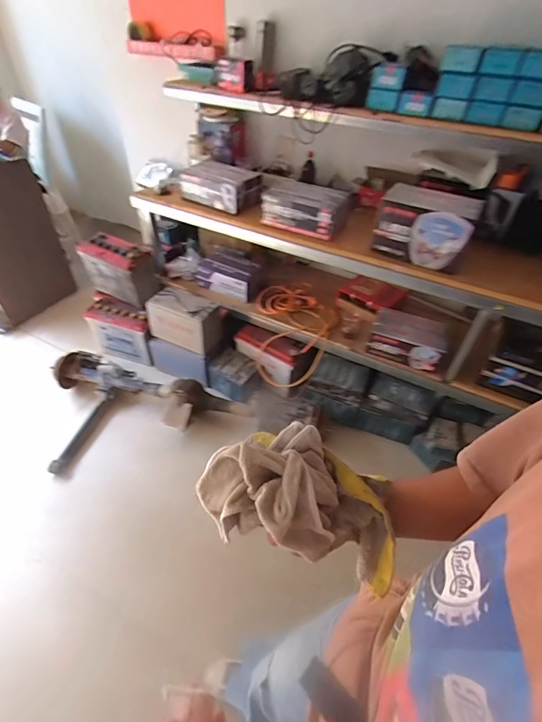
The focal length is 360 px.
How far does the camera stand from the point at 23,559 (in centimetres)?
136.2

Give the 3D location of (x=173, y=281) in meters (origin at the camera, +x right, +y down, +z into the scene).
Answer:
(-0.550, -0.449, 2.054)

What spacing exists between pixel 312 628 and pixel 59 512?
4.070ft

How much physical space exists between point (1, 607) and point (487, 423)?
1953 mm

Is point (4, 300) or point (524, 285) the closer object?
point (524, 285)

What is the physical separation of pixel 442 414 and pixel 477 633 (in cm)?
148.8

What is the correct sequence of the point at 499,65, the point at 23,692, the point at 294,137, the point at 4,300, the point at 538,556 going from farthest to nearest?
the point at 4,300 > the point at 294,137 > the point at 23,692 > the point at 499,65 > the point at 538,556

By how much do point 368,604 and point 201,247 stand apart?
2.030m

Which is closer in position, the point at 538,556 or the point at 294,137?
the point at 538,556

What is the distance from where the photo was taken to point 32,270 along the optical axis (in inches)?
83.92

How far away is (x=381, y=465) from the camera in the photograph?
171.3 cm

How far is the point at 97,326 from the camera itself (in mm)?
1962

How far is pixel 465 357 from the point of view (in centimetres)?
145.7

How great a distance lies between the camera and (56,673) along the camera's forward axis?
1.199 meters

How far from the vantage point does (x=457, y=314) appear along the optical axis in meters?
1.846

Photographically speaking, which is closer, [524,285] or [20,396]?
[524,285]

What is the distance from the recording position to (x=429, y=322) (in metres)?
1.638

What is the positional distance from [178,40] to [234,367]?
1.489 metres

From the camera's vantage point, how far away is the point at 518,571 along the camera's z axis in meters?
0.217

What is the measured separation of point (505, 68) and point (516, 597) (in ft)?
4.432

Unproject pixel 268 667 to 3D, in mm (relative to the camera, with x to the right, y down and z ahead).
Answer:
(-4, 601, 713)

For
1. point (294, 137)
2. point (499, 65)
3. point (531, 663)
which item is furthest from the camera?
point (294, 137)

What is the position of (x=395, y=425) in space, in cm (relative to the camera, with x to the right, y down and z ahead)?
(56.5, 29.2, 164.7)
